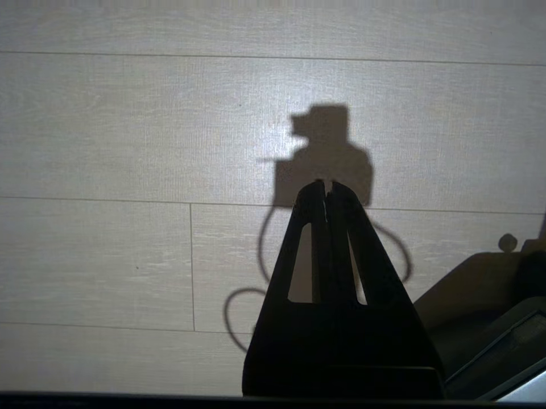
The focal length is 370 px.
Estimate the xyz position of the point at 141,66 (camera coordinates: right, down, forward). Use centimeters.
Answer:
(-17.4, -18.4, 50.0)

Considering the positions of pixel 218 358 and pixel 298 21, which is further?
pixel 218 358

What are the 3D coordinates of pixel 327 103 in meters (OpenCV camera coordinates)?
(0.073, -0.135, 0.489)

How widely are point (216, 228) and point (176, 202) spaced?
6.7 centimetres

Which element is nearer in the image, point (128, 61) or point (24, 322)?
point (128, 61)

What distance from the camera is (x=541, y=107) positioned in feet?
1.535

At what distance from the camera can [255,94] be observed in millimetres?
494

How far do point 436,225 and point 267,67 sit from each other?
1.040 ft

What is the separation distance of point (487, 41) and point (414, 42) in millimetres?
94

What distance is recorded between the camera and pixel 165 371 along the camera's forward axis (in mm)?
579

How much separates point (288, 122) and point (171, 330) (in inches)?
13.98

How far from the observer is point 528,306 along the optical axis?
0.337 meters

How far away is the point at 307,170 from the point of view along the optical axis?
507 millimetres

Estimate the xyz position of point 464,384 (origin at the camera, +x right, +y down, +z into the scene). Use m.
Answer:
(0.177, 0.167, 0.326)

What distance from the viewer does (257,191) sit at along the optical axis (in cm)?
51.6

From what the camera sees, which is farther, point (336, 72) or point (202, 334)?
point (202, 334)

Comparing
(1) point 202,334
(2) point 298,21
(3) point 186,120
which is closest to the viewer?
(2) point 298,21

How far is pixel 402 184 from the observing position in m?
0.500

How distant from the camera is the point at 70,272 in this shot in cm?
56.3

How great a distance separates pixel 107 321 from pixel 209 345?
160 millimetres

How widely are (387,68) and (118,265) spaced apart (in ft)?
1.541

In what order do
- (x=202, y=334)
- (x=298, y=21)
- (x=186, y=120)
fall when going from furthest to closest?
(x=202, y=334) → (x=186, y=120) → (x=298, y=21)

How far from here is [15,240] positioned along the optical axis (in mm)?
562
